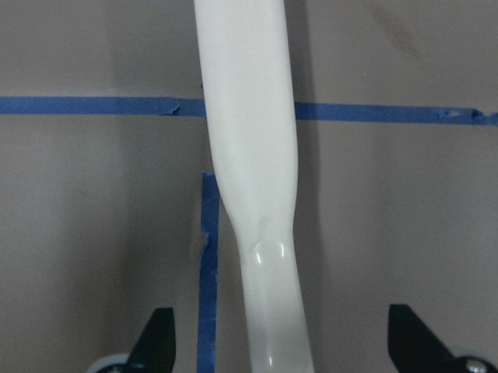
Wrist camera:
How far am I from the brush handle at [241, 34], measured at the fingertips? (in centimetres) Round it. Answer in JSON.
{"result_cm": 12}
